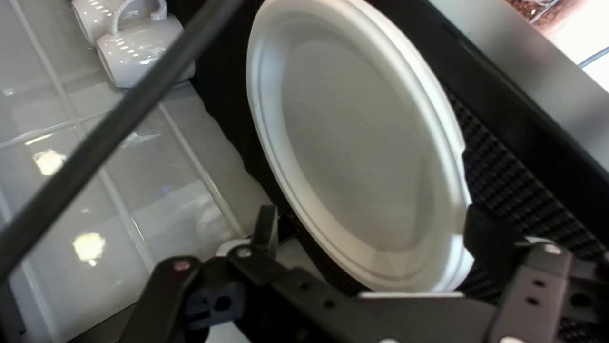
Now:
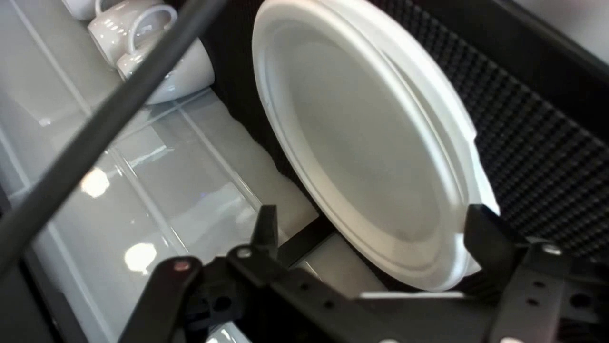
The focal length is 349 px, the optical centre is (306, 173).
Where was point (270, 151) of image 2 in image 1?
[240, 151]
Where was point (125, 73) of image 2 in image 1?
[105, 54]
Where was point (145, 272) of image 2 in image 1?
[94, 263]
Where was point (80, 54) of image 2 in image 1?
[58, 29]
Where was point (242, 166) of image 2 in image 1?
[214, 165]
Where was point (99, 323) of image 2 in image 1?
[38, 310]
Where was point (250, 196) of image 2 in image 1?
[216, 196]
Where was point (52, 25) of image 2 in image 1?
out of view
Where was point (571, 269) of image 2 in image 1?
on the gripper
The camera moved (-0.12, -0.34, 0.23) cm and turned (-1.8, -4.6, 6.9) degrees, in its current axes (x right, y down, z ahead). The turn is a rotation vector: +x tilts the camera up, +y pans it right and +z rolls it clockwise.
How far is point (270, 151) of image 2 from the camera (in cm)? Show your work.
Same point in image 1: (240, 151)
Lens distortion: small
Without the rotation = (240, 151) rotated by (1.8, 4.6, -6.9) degrees = (266, 147)
Parallax in x = 266 - 270 = -4 px, too small to triangulate
Depth ~ 45.7 cm
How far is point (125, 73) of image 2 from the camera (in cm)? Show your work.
Same point in image 1: (105, 54)
Lens distortion: small
Without the rotation = (105, 54) rotated by (1.8, 4.6, -6.9) degrees = (126, 70)
Parallax in y = 70 - 73 = -3 px, too small to triangulate
Depth ~ 43.1 cm
